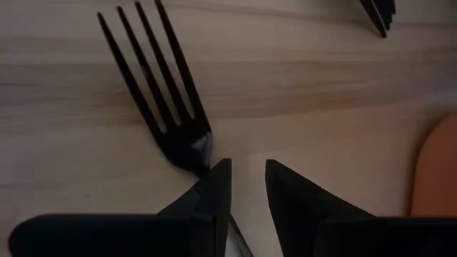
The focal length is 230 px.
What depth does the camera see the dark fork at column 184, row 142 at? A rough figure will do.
Around 4 inches.
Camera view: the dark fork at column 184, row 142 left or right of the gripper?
Left.
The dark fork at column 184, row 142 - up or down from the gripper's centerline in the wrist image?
Up.
